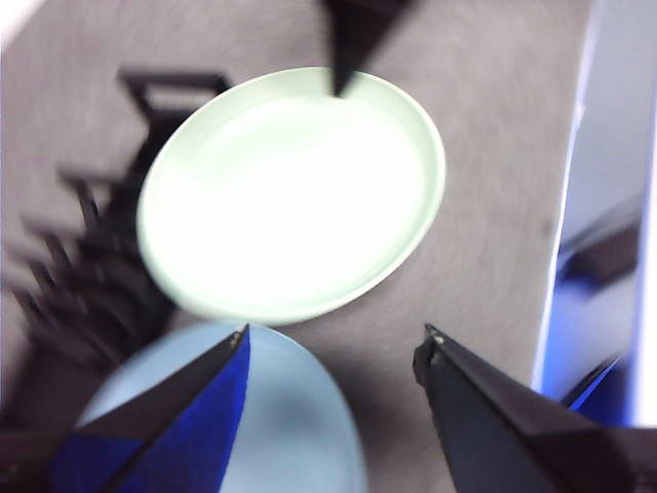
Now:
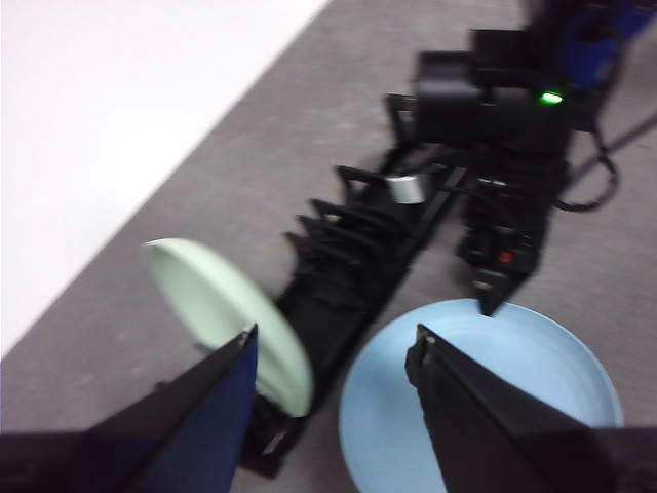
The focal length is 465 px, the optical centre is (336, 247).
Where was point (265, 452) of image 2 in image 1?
out of view
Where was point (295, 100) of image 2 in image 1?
[35, 102]
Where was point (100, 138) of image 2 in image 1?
out of view
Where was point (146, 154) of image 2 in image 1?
out of view
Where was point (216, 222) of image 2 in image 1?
out of view
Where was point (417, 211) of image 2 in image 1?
hidden
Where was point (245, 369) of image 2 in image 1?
on the gripper
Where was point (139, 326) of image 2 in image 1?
out of view
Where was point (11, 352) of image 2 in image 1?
out of view
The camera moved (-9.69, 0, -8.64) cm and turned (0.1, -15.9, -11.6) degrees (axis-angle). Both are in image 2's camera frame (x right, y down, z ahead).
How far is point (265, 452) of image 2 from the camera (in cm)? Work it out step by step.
Match in image 1: out of view, so can't triangulate
Depth by eye ~ 42.1 cm
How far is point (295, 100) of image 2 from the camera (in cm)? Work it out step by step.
Match in image 1: (35, 102)
Lens distortion: small
With the camera's turn undone = (35, 102) rotated by (-0.1, 15.9, 11.6) degrees = (223, 81)
Parallax in x = 223 - 295 = -72 px
Pixels from centre = 223 - 336 = -113 px
Depth = (focal length * move right - pixels from centre * move ahead) / parallax = (465 * (-9.69) - (-113) * (-8.64)) / (-72) = (-4505.85 - 976.32) / (-72) = -5482.17 / (-72) = 76.1 cm
